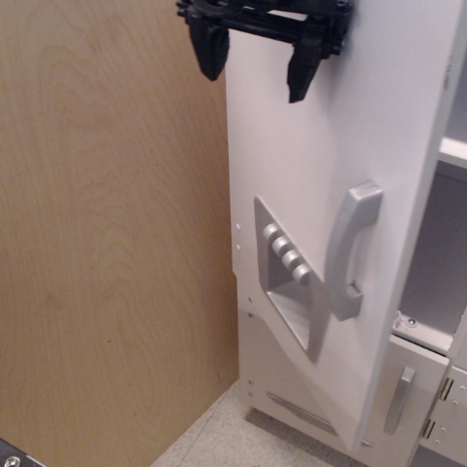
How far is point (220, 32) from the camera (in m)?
0.37
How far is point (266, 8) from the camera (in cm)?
32.1
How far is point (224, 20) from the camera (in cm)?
34.8
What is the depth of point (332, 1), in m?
0.32
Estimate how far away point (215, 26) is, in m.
0.35
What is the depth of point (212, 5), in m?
0.35
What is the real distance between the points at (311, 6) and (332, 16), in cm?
1.3
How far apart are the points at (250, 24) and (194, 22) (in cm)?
3.3
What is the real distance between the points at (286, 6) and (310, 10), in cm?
1.3
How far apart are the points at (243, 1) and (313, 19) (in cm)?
4.0
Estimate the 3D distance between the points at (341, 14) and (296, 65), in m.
0.04
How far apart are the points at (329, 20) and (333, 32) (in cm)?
1.2
